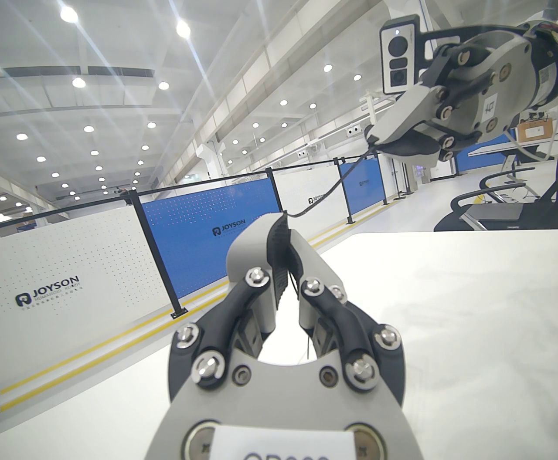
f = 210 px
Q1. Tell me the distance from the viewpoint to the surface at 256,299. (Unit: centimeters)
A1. It's 8.6 cm away.

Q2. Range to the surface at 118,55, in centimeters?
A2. It's about 294.8 cm away.

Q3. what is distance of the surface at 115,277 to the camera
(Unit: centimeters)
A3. Close to 172.8 cm.

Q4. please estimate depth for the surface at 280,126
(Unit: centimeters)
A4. Looks like 580.0 cm.

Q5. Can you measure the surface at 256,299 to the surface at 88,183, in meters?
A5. I'd say 7.681 m.

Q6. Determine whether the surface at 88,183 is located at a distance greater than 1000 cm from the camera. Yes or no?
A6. no

